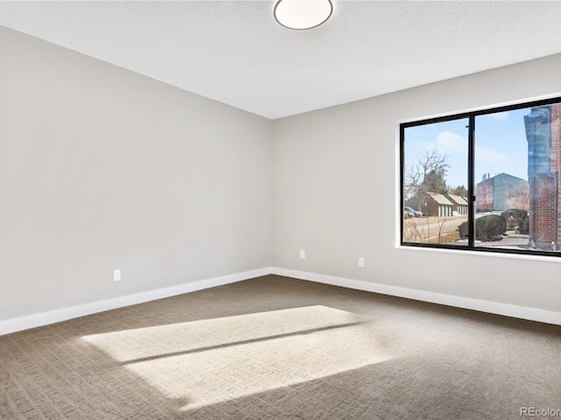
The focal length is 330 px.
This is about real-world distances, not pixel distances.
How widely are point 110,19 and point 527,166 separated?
13.8ft

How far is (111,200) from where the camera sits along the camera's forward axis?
3.51 metres

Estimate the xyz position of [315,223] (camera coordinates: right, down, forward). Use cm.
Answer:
(53, 20, 510)

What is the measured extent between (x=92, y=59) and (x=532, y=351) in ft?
15.5

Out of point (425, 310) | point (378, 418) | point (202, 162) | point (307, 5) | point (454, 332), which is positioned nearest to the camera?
point (378, 418)

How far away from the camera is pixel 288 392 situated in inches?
79.0

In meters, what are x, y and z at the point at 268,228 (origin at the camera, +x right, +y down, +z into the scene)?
(-0.20, 0.30, 5.55)

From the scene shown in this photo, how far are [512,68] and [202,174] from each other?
3703 mm

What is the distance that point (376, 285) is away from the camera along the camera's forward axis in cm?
444

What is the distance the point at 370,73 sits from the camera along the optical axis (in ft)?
12.1

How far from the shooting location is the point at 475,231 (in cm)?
387

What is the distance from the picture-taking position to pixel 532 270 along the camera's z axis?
3.39 metres

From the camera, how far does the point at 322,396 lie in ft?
6.45

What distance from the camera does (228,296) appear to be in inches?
162

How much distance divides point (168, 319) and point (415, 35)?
3443 mm

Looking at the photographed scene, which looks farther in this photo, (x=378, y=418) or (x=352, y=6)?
(x=352, y=6)

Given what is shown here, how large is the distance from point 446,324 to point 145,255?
10.6 ft

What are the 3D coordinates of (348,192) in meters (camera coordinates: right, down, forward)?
(0.95, -0.24, 4.73)

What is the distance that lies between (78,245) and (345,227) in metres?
3.30

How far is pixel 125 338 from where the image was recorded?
9.05 feet

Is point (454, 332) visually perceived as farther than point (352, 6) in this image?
Yes

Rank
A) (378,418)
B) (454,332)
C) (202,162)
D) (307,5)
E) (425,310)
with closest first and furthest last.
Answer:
(378,418) < (307,5) < (454,332) < (425,310) < (202,162)

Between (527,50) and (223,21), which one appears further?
(527,50)
